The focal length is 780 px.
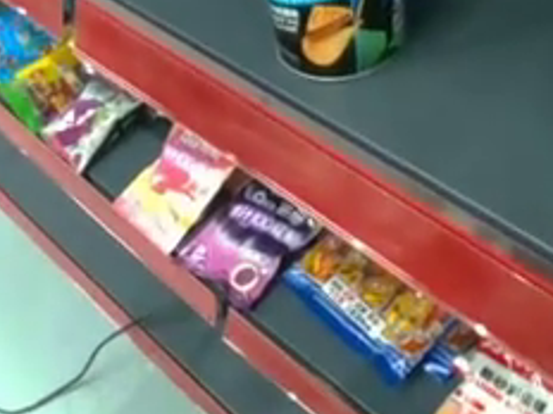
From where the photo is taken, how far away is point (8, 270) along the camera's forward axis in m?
1.55

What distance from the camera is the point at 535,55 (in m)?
0.37

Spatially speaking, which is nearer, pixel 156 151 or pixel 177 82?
pixel 177 82

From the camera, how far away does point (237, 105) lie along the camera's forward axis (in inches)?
15.95

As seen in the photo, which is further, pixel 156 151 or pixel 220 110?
pixel 156 151

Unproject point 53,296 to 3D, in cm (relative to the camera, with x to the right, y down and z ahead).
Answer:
(-44.4, 17.6, 148.9)

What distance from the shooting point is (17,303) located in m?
1.50

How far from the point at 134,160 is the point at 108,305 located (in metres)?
0.48

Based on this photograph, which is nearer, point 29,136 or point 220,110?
point 220,110

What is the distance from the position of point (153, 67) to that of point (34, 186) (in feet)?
3.77

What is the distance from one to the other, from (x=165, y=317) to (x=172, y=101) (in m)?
0.86

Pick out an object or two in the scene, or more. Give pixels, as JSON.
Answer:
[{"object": "floor cable", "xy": [72, 381]}]

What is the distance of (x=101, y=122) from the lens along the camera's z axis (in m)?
0.97

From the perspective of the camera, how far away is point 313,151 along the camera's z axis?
374mm

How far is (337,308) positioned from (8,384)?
90.3cm

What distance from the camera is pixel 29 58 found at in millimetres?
1069

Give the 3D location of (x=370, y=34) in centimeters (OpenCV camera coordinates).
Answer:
(4.1, -7.9, 36.9)

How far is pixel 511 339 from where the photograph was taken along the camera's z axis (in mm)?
320
